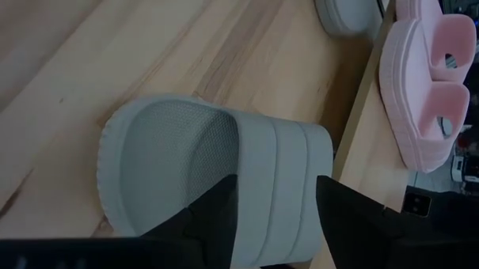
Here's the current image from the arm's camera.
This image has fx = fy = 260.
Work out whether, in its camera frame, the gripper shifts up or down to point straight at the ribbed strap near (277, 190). down
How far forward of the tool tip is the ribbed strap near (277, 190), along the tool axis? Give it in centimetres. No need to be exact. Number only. 3
